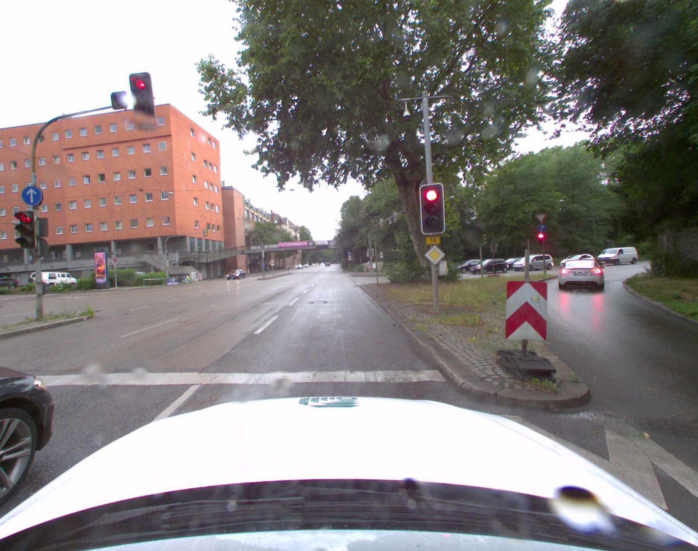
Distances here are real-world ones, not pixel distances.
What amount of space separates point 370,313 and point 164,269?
49609mm

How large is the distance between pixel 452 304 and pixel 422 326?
401 centimetres

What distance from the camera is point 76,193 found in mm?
55435

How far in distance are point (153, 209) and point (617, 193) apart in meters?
57.3

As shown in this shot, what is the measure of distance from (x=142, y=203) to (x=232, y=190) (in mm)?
24040

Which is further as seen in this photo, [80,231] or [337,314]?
[80,231]

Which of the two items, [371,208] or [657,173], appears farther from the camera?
[371,208]

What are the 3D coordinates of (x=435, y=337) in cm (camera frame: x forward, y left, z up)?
(680, -155, -113)

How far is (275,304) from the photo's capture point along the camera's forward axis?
45.9 ft

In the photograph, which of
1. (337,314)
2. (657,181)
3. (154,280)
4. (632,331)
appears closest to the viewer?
(632,331)

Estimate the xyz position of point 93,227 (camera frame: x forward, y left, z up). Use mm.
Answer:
(55392, 41958, 7614)

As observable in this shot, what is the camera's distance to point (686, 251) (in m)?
19.4

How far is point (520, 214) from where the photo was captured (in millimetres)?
54455

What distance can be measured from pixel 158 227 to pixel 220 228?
16.1 m

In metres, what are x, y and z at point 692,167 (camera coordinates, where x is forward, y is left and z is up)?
(16.38, -14.60, 4.59)

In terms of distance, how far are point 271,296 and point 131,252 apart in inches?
2053

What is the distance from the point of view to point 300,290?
867 inches

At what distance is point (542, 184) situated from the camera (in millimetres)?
55578

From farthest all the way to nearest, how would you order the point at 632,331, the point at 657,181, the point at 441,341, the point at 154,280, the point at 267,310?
the point at 154,280
the point at 657,181
the point at 267,310
the point at 632,331
the point at 441,341

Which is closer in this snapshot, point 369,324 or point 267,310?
point 369,324

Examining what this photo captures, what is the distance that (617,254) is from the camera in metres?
42.7

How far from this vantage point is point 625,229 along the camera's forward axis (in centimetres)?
2224

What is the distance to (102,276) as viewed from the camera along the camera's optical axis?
39353 millimetres
